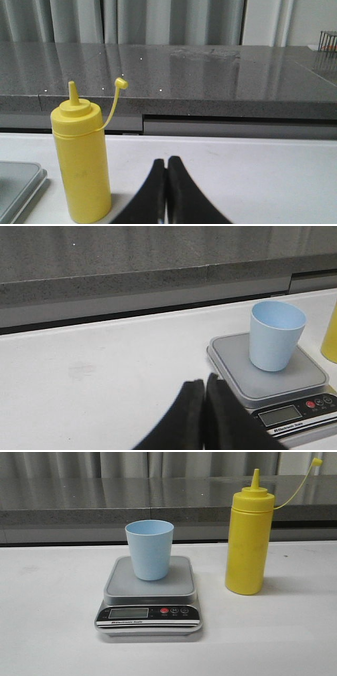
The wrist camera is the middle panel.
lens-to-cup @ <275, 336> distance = 0.427 meters
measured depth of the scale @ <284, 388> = 0.449 meters
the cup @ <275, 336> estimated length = 0.101 meters
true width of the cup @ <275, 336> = 0.067 meters
